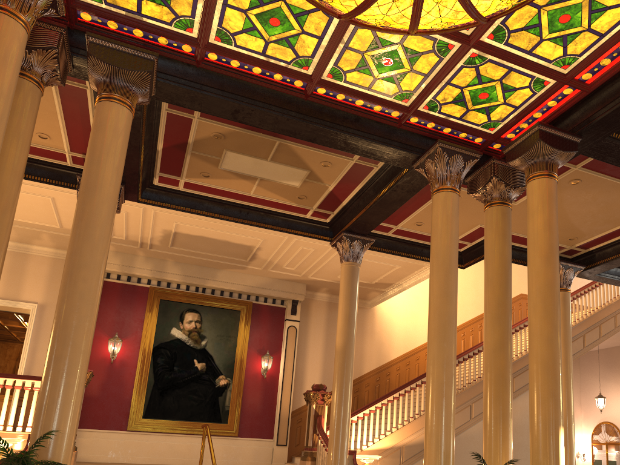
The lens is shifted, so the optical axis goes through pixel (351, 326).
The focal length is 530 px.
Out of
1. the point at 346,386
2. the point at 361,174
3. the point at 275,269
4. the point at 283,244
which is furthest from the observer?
the point at 275,269

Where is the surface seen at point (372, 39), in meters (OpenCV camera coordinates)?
(0.17, -2.93, 5.38)

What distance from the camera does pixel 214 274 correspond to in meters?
13.1

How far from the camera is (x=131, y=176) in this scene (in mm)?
7866

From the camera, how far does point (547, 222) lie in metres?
6.08

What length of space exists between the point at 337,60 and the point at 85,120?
3684mm

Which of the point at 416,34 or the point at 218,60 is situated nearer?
the point at 416,34

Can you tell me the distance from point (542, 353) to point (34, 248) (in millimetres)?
11664

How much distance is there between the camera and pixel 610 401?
16.7m

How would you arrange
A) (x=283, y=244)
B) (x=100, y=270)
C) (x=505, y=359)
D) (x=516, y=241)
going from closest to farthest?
1. (x=100, y=270)
2. (x=505, y=359)
3. (x=516, y=241)
4. (x=283, y=244)

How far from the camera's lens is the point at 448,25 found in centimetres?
483

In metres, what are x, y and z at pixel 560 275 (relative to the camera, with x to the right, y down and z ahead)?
(4.12, -1.00, 10.38)

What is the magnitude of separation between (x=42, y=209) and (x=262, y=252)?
4371mm

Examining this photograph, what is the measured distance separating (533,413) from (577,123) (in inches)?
136

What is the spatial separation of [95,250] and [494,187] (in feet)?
16.0

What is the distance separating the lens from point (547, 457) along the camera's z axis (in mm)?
5489

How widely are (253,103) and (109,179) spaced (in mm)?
1949

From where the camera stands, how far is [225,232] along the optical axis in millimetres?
10813

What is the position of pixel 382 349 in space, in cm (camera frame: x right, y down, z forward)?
(91, 66, 1526)

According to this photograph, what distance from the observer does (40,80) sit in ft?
16.6

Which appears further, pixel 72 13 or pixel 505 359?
pixel 505 359

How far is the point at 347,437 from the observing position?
8.91 meters

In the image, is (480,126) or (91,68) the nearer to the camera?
(91,68)
